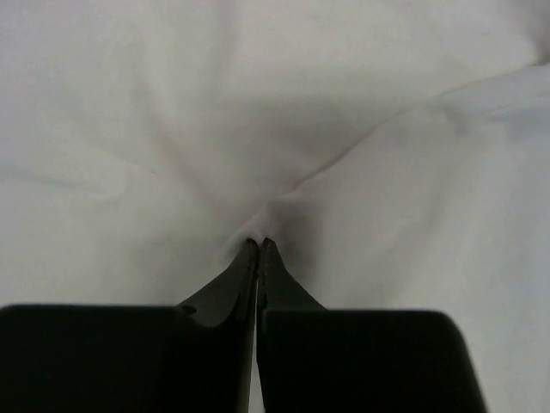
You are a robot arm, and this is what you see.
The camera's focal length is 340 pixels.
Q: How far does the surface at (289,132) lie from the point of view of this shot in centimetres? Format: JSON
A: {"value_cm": 14.0}
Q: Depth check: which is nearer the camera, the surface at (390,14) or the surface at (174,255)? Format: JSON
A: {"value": "surface at (390,14)"}
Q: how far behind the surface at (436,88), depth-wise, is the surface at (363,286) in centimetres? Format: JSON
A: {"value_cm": 2.3}
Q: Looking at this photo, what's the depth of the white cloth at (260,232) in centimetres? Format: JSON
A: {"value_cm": 15.0}
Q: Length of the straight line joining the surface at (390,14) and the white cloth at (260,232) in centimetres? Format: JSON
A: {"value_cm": 10.1}
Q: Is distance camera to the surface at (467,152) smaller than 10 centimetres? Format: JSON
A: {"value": false}
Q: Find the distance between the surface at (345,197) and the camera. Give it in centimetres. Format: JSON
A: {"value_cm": 14.7}
